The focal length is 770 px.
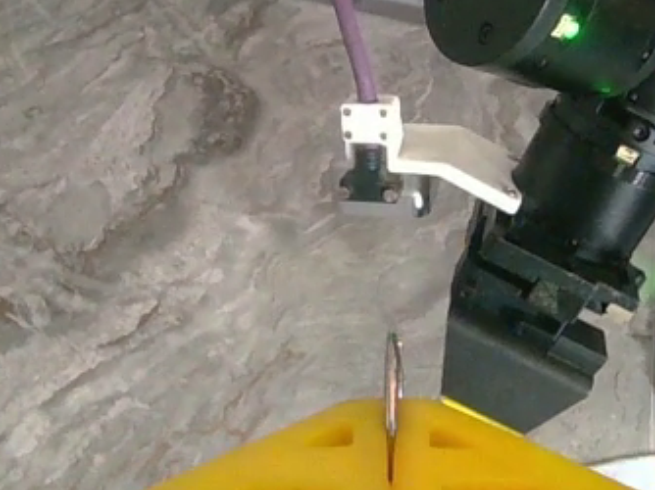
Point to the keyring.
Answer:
[393,389]

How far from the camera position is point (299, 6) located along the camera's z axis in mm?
677

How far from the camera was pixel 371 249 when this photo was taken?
472 millimetres

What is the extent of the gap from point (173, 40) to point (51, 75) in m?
0.101

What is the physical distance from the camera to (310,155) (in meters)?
0.531

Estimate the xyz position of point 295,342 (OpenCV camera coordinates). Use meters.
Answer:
(-0.017, 0.051, 0.423)

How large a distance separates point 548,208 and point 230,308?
0.719 ft

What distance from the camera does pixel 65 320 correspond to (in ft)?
1.403

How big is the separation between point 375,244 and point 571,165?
0.730 ft

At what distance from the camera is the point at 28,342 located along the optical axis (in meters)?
0.416

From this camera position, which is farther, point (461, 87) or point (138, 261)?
point (461, 87)

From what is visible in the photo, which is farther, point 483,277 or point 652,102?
point 483,277

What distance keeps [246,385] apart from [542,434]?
0.150 m

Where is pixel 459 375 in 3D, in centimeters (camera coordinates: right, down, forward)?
(5.0, 4.9, 29.5)

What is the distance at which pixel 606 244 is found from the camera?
26.4 centimetres

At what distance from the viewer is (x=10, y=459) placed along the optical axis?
0.371 metres

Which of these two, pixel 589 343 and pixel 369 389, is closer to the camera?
pixel 589 343

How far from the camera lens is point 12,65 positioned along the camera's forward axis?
59.3 cm
